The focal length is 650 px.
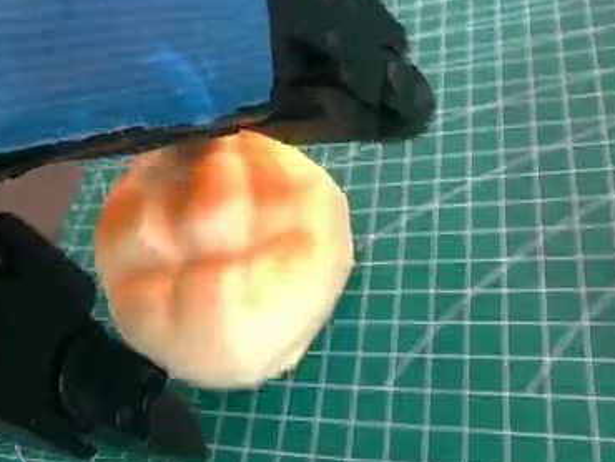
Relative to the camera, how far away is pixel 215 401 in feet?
0.623

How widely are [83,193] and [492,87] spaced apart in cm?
15.9

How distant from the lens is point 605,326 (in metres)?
0.170

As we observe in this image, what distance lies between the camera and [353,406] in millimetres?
177

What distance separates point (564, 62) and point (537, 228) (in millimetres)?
65

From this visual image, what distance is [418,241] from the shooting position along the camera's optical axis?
199mm

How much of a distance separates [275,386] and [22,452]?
85 mm

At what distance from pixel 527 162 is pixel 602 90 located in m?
0.034

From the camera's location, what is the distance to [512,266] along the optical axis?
18.6 cm

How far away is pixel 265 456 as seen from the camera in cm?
17.6

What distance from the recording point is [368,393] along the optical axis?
7.00 inches

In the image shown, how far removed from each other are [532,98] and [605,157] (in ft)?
0.105

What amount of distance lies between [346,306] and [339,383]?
23 mm

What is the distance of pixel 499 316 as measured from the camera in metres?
0.179

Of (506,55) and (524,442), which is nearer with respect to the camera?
(524,442)

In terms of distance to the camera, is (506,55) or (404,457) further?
(506,55)

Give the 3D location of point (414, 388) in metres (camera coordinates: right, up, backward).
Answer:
(0.028, -0.041, -0.175)

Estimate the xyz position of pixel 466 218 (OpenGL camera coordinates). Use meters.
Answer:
(0.047, 0.004, -0.199)

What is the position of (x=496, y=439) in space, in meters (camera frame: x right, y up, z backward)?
(0.045, -0.051, -0.162)

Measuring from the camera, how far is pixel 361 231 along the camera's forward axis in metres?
0.207
